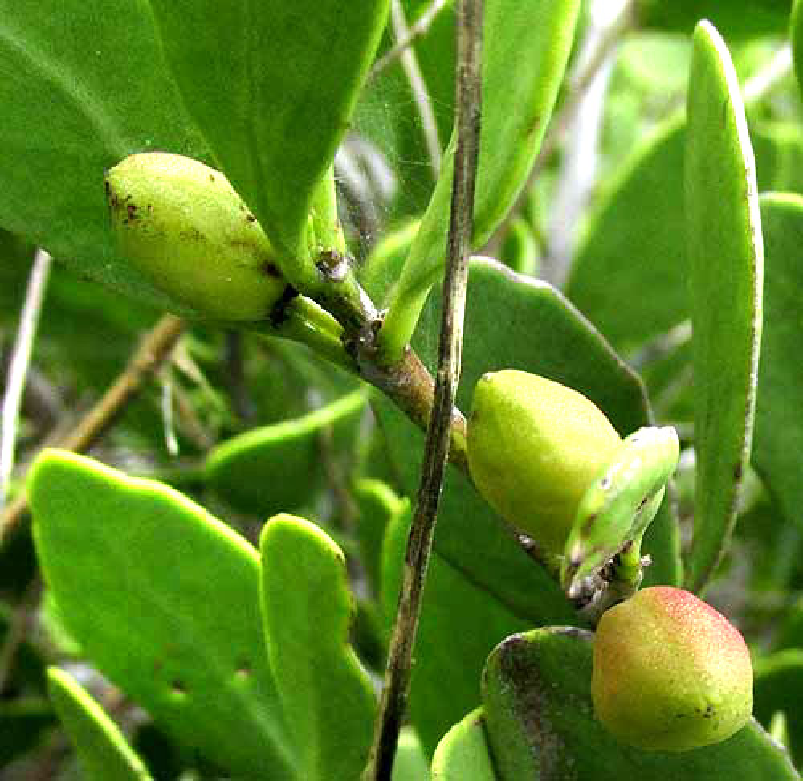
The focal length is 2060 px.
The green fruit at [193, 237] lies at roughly 14.4 centimetres from the camera.
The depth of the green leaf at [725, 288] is 15.4 centimetres.
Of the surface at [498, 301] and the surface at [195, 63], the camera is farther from the surface at [498, 301].
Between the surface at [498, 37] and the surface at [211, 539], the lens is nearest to the surface at [498, 37].
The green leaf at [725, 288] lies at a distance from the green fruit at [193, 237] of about 4.0 centimetres.
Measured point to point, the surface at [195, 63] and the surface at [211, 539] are 5.7 centimetres apart.
